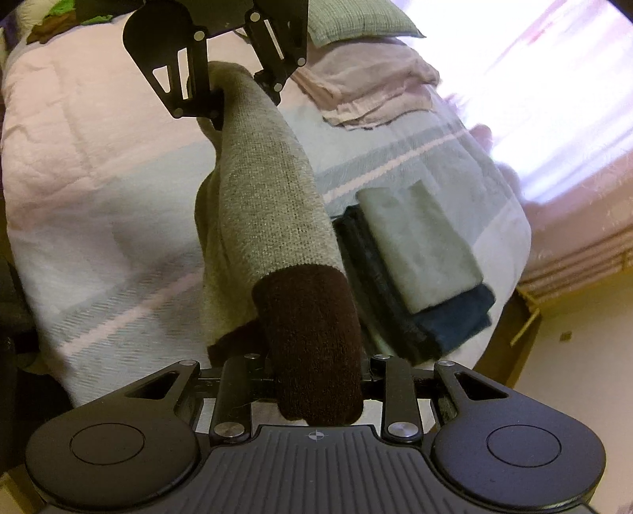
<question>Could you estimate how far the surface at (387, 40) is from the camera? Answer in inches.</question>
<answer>Maybe 28.5 in.</answer>
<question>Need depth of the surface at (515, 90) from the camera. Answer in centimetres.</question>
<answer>It's 106.3 cm away.</answer>
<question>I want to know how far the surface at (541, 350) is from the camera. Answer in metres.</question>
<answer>I'd estimate 1.489 m.</answer>
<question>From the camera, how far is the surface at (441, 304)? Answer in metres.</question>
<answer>0.498 m, roughly.</answer>
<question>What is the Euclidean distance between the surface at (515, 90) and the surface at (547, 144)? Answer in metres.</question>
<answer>That's roughly 0.345 m.</answer>
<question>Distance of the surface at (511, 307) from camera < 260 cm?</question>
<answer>Yep</answer>
